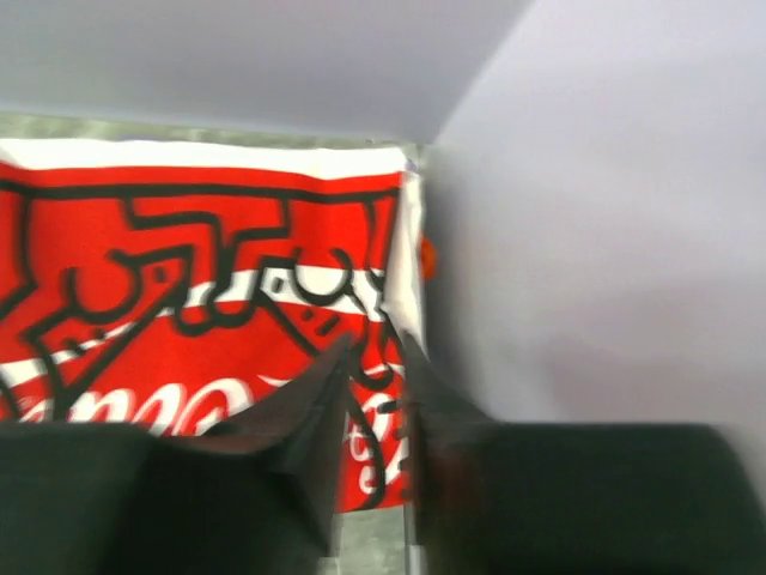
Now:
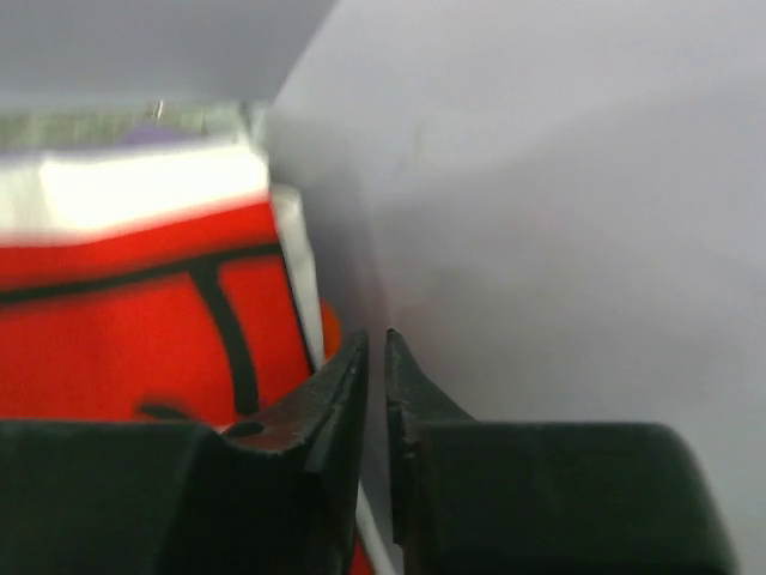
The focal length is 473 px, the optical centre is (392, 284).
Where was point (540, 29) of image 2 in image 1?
[520, 113]
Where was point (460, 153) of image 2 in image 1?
[494, 166]
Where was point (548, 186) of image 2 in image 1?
[517, 179]
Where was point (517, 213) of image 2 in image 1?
[508, 192]
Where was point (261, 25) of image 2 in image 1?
[425, 102]
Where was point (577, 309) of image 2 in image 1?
[520, 234]
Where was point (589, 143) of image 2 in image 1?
[528, 160]
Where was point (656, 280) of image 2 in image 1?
[539, 215]
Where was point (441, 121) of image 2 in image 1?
[490, 151]
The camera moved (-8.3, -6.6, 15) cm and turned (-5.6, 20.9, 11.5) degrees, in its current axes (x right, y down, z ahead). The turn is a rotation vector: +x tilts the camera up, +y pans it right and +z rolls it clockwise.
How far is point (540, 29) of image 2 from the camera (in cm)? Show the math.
Match in image 1: (520, 113)
Lens distortion: small
With the camera's turn undone = (520, 113) rotated by (5.6, -20.9, -11.5) degrees = (305, 57)
Disparity in x = 305 - 540 = -235 px
Pixels from centre = 305 - 392 = -87 px
Depth = (focal length · move right - pixels from centre · move ahead) / disparity = (473 · (-8.3) - (-87) · 15) / (-235) = (-3925.9 - (-1305)) / (-235) = -2620.9 / (-235) = 11.2 cm
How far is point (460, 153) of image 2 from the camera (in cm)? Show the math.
Match in image 1: (494, 166)
Lens distortion: small
With the camera's turn undone = (494, 166) rotated by (5.6, -20.9, -11.5) degrees = (290, 115)
Disparity in x = 290 - 460 = -170 px
Pixels from centre = 290 - 392 = -102 px
Depth = (focal length · move right - pixels from centre · move ahead) / disparity = (473 · (-8.3) - (-102) · 15) / (-170) = (-3925.9 - (-1530)) / (-170) = -2395.9 / (-170) = 14.1 cm
